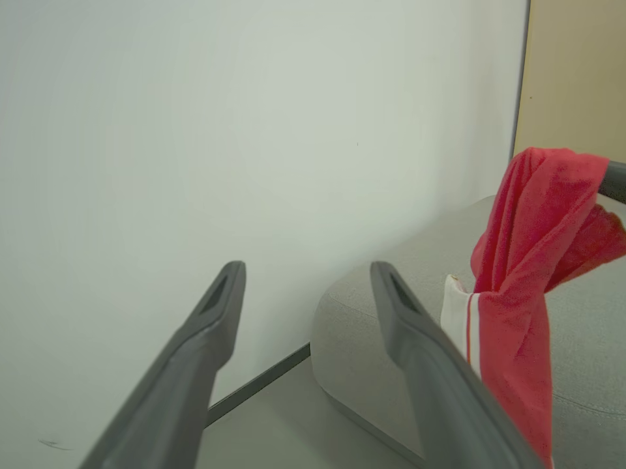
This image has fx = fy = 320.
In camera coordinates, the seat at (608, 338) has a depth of 1.4 feet.
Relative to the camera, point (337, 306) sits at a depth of 2.1 feet.
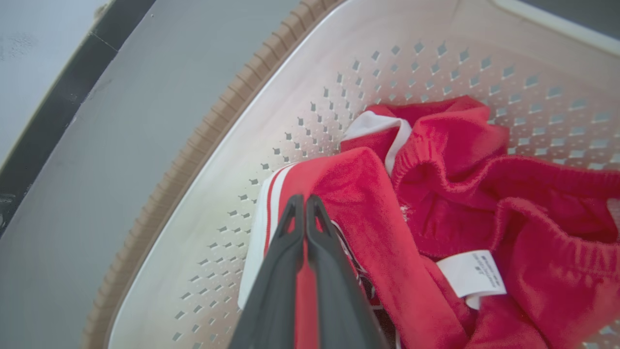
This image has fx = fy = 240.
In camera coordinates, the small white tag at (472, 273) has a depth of 0.5 feet.
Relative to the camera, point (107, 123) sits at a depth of 1.2 feet.
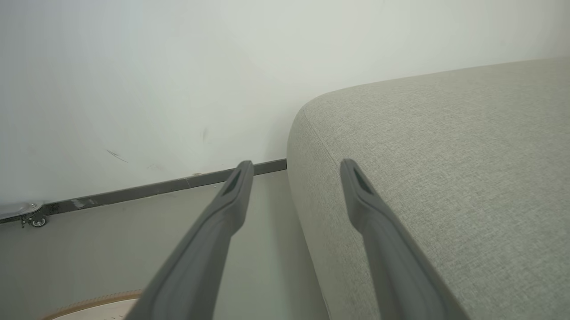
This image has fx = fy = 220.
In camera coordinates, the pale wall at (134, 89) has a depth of 1.8 feet.
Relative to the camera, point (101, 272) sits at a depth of 1.8 feet.
